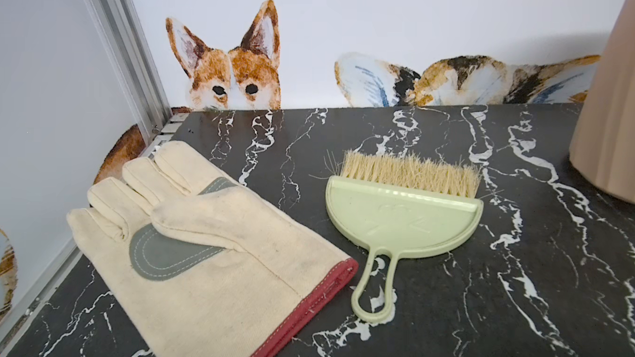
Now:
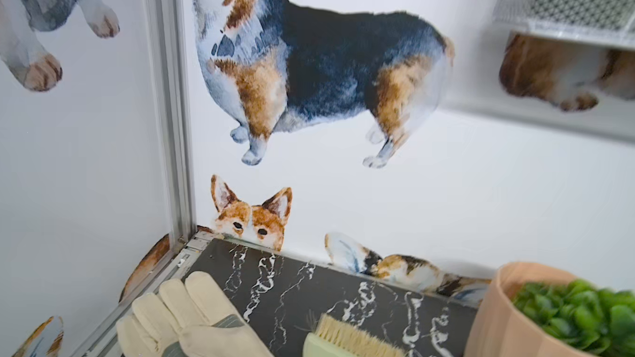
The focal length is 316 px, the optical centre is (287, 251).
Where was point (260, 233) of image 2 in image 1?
[250, 92]
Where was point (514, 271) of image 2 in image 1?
out of view
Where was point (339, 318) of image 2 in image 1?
[372, 153]
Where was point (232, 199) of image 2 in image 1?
[201, 51]
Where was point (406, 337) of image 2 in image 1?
[473, 156]
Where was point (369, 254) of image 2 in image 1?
[400, 75]
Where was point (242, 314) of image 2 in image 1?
[236, 178]
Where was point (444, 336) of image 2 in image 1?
[530, 144]
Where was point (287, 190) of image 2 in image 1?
[268, 5]
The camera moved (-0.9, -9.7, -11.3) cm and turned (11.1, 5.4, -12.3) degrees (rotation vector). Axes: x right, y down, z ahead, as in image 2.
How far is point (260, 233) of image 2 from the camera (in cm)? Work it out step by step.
In image 1: (250, 92)
Lens distortion: small, but non-square pixels can throw off triangulation
Depth ≈ 56.2 cm
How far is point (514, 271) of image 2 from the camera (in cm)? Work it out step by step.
In image 1: out of view, so can't triangulate
Depth ≈ 37.2 cm
